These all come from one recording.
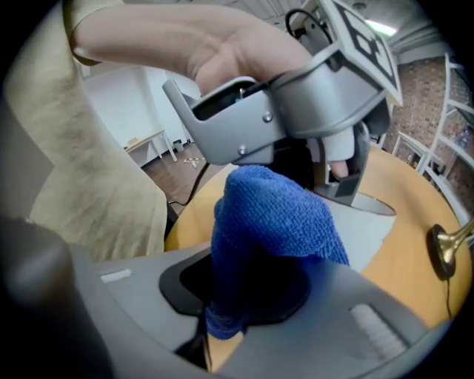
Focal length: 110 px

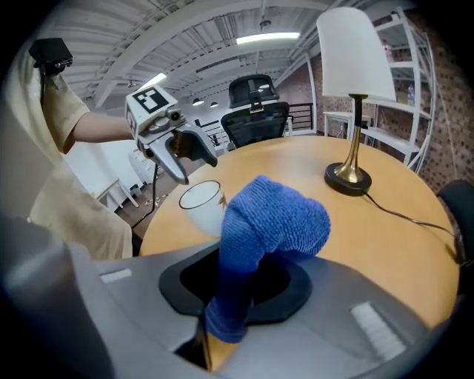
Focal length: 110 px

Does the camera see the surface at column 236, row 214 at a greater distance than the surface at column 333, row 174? No.
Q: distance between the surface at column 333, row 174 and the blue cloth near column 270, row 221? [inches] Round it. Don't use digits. Eleven inches.
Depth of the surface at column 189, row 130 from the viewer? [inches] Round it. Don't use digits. Eight inches.
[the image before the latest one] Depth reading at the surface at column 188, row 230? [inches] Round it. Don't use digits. Seven inches.
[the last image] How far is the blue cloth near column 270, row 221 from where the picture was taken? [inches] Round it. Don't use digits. Three inches.
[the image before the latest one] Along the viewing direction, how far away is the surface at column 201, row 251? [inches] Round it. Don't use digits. Three inches.
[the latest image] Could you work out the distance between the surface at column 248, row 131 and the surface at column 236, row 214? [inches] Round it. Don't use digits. Thirty-five inches.
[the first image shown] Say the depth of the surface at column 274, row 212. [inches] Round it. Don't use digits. Two inches.
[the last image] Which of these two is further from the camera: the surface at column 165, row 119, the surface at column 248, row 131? The surface at column 248, row 131.
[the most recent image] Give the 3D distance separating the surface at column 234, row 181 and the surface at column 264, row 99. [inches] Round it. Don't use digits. Twenty-four inches.
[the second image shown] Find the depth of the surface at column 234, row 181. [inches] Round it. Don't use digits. Fifteen inches.
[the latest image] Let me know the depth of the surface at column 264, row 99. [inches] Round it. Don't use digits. Twenty-four inches.
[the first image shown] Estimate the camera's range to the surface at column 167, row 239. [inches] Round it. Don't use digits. Seven inches.
